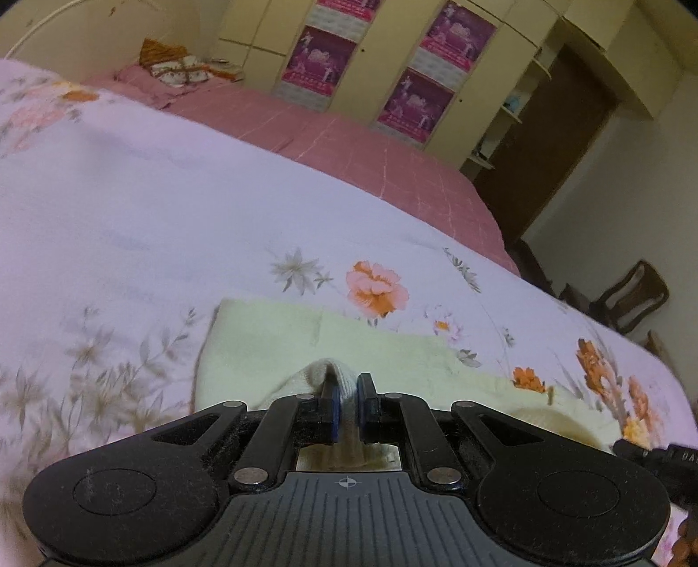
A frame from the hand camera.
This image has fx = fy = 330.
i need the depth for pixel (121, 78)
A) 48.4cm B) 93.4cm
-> B
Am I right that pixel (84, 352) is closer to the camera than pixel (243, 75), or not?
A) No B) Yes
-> B
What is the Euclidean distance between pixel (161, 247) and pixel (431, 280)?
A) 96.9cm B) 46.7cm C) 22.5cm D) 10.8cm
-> C
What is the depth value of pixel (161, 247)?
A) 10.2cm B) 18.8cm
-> B
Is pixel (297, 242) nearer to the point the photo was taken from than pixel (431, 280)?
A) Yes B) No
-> A
